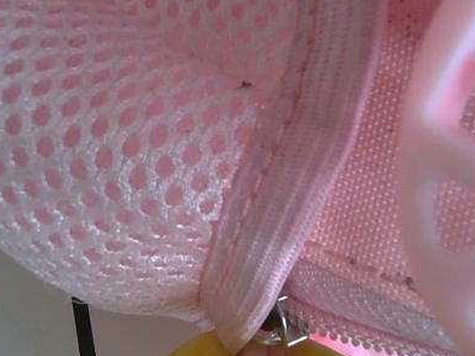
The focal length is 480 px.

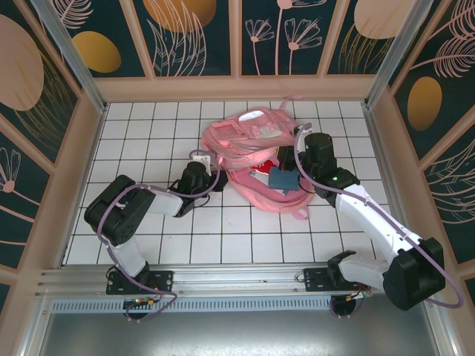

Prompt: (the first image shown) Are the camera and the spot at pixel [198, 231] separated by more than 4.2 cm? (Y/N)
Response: Y

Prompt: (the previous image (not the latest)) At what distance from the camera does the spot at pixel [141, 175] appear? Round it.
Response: 7 cm

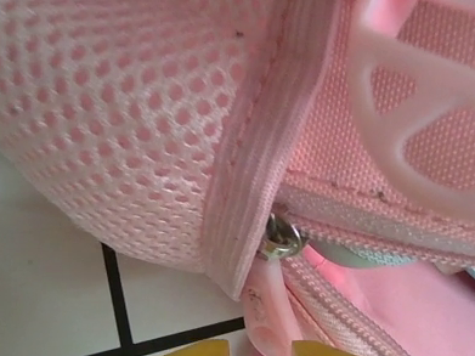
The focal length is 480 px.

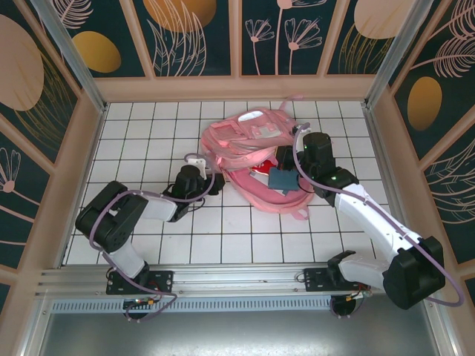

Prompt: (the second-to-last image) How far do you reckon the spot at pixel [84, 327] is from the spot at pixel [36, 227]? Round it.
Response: 3 cm

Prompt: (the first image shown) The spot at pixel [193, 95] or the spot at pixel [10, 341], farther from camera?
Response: The spot at pixel [10, 341]

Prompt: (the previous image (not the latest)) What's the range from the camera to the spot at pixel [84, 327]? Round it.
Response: 13 cm

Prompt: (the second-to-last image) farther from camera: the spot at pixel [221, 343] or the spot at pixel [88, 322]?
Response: The spot at pixel [88, 322]

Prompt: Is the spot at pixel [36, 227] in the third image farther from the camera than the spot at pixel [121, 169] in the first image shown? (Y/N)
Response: Y

